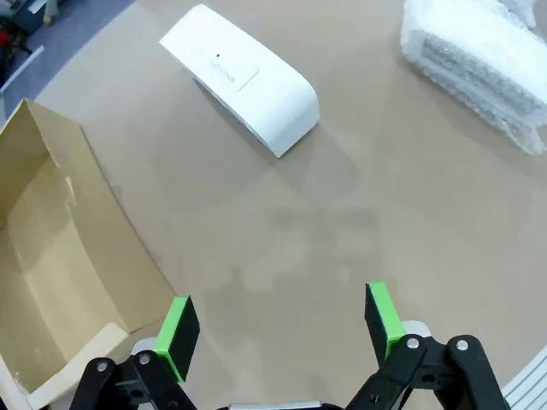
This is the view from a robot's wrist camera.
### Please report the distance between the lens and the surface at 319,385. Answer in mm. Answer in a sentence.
The surface at 319,385 is at a depth of 232 millimeters.

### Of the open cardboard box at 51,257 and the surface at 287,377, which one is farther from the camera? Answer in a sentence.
Out of the surface at 287,377 and the open cardboard box at 51,257, the one further from the camera is the open cardboard box at 51,257.

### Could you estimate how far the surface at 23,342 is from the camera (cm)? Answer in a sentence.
The surface at 23,342 sits 23.1 centimeters from the camera.

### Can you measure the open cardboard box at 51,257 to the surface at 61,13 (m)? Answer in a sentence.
distance from the open cardboard box at 51,257 to the surface at 61,13 is roughly 2.464 meters

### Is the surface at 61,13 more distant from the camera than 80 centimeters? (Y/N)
Y.

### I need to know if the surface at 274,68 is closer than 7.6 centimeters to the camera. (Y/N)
N.

